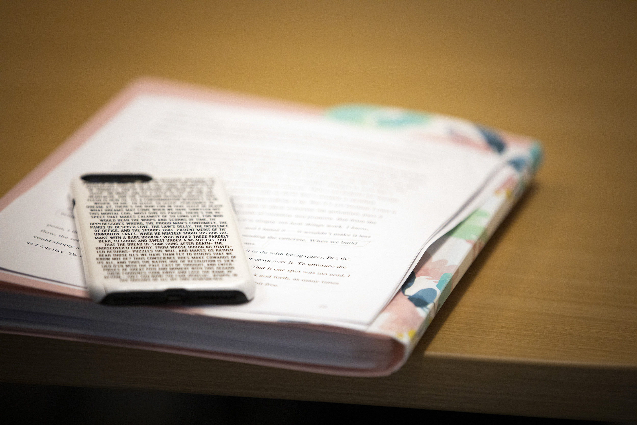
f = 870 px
How far from the camera would you say the smartphone is? Roughly is fine.
Answer: 0.45 m.
The smartphone: how wide? Roughly is fine.
Answer: 0.07 m.
